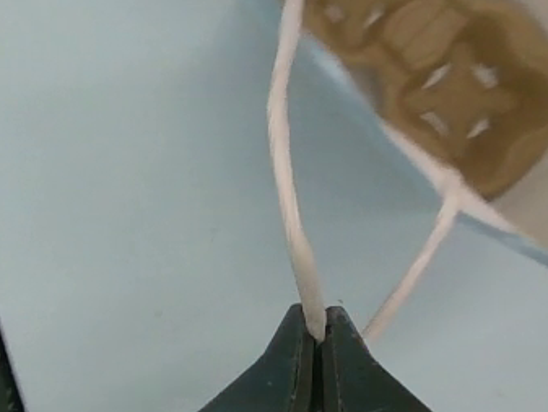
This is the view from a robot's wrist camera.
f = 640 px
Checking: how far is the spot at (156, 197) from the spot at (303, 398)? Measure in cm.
roughly 33.1 cm

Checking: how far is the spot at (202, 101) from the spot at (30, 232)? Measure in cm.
roughly 13.6 cm

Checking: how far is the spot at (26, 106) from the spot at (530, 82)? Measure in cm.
roughly 30.8 cm

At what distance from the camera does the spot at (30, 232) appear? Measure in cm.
roughly 38.7 cm

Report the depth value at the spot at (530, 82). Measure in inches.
roughly 15.1 in

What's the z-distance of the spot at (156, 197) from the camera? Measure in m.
roughly 0.411 m

